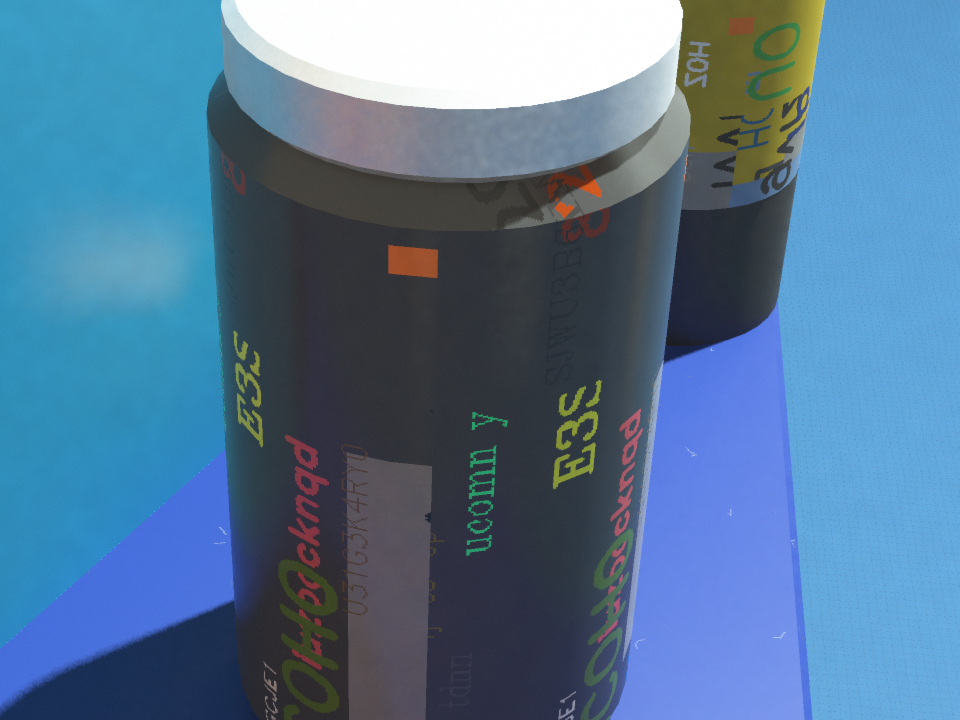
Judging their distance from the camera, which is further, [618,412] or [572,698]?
[572,698]

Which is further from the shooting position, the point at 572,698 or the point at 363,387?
the point at 572,698

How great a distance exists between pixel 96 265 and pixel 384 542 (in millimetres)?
95

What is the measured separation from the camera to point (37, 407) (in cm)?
35.2

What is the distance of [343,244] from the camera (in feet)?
0.875

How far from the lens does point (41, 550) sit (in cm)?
36.9

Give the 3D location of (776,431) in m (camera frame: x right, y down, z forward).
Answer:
(0.070, 0.017, 0.435)

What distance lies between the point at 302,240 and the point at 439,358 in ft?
0.089

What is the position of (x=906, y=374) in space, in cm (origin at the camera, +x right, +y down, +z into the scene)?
(42.2, 1.4, 180.8)

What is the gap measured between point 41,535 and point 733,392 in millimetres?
172

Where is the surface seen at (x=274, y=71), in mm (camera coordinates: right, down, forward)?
(-29, -41, 262)

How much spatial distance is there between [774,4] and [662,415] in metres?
0.100

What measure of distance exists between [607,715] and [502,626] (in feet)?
0.158

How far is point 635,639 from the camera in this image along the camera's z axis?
37.6 cm

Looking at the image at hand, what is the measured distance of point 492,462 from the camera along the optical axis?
288mm

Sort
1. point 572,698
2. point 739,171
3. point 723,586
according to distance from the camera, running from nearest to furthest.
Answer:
1. point 572,698
2. point 723,586
3. point 739,171

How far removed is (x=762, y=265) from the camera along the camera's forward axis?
0.458 meters

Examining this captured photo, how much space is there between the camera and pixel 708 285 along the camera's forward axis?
452mm

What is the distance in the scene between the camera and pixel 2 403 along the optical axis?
1.122ft

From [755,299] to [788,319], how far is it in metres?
1.438

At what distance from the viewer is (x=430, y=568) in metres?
0.300

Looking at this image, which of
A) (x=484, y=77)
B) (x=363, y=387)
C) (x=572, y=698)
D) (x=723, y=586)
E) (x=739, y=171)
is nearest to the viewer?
(x=484, y=77)

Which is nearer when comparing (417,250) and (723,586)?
(417,250)
